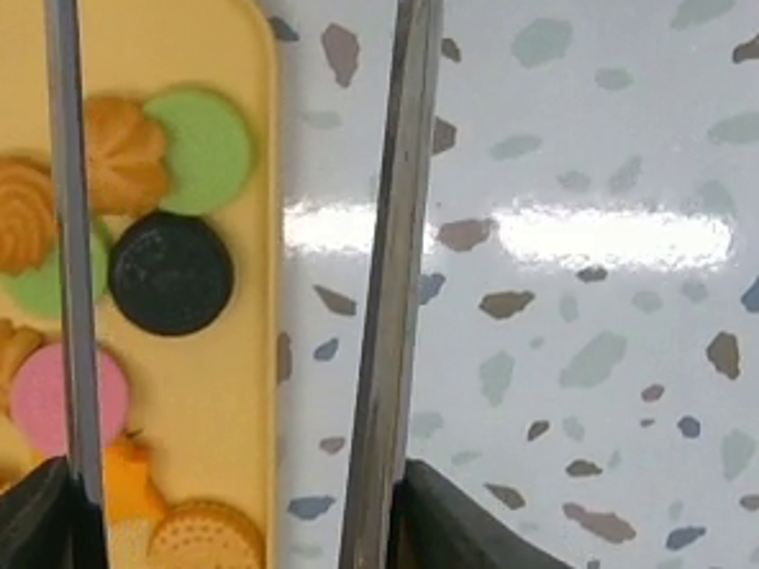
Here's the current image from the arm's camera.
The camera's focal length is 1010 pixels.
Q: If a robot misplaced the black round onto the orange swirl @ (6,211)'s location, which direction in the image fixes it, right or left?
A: right
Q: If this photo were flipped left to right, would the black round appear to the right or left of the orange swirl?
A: left
